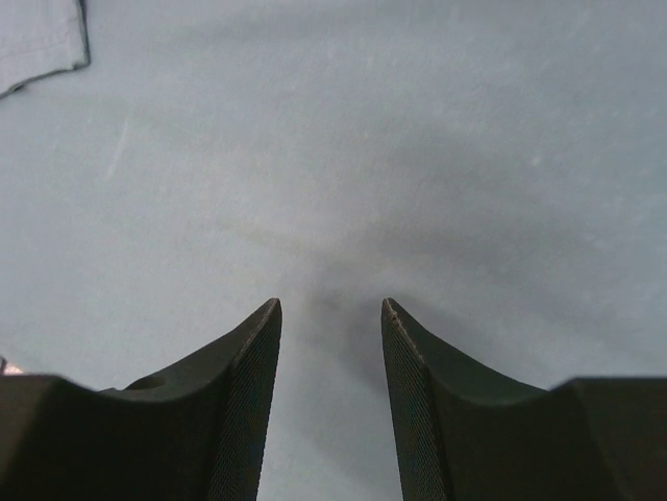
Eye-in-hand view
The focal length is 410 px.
point <112, 34> distance to camera (cm) ... 21.9
Distance (point <112, 34>, point <609, 127>) (cm) ... 24.0
deeper object, point <409, 361> vs point <96, 79> ... point <96, 79>
point <157, 22> range from camera (cm) ... 20.5
point <609, 127> depth value (cm) ... 13.3
closer to camera (point <42, 153> vs point <152, 186>) ... point <152, 186>
distance between point <42, 153> and point <157, 22> (cm) ... 11.6
